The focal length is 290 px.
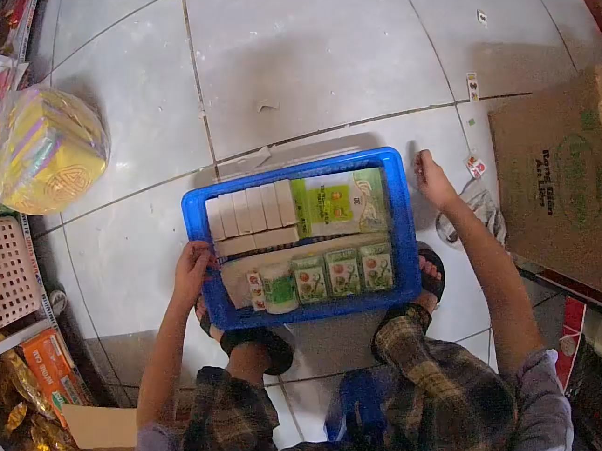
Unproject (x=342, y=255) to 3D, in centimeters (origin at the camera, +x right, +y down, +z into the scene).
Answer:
(7.1, 5.1, 48.5)

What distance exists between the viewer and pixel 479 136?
1.579 ft

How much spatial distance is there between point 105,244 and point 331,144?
0.577m

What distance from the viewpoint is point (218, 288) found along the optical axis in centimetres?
50.4

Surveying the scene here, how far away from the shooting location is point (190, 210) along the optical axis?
1.545 feet

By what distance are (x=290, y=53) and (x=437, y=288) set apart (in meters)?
0.542

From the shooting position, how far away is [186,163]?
0.545 m

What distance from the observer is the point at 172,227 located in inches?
22.24

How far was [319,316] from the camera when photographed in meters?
0.510

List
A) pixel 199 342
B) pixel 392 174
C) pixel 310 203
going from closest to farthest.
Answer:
pixel 392 174, pixel 310 203, pixel 199 342

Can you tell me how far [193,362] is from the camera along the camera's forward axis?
0.582 metres

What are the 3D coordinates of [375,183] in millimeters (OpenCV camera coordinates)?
(123, -69, 454)

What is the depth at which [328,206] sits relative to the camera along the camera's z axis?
1.614 ft

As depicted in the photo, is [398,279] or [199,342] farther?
[199,342]

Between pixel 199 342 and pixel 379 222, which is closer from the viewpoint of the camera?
pixel 379 222

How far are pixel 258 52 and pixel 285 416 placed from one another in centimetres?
84.1

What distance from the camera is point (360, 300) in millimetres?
490

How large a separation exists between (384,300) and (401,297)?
0.031 m

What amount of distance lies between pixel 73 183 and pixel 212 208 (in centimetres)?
35.2

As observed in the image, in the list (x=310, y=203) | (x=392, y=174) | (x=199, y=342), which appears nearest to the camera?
(x=392, y=174)

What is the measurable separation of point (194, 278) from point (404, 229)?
344 mm

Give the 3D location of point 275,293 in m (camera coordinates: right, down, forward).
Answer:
(-0.044, 0.121, 0.496)
